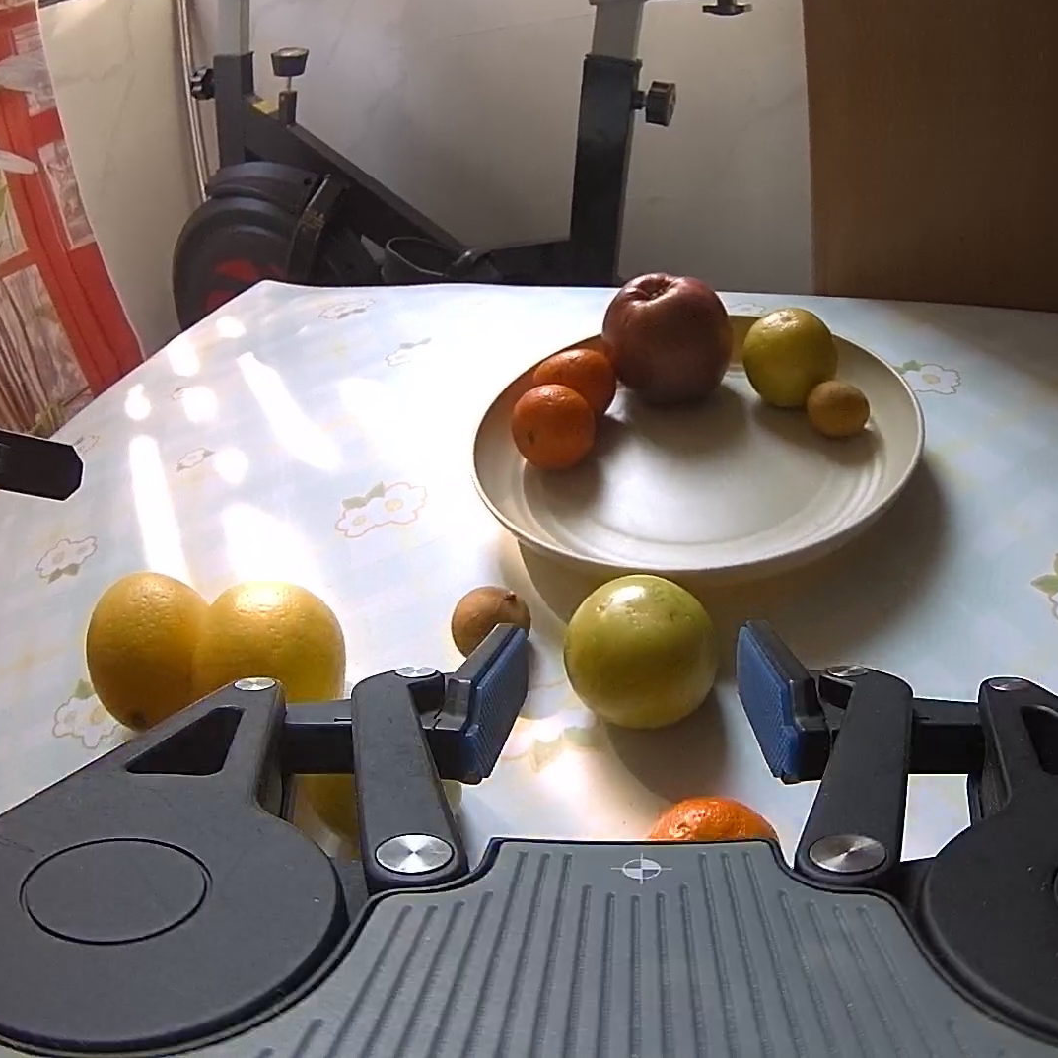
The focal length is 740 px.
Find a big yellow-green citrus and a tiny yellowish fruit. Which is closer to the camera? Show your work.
Big yellow-green citrus: at (641, 650), depth ≈ 20.5 cm
Tiny yellowish fruit: at (838, 407), depth ≈ 31.9 cm
Compare the depths: 20.5 < 31.9
Closer: big yellow-green citrus
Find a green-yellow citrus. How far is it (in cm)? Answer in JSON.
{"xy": [790, 355], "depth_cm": 33.4}
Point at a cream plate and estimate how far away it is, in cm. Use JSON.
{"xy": [696, 506], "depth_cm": 30.6}
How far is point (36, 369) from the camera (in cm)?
68.1
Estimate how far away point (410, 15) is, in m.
1.023
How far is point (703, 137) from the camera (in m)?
1.045
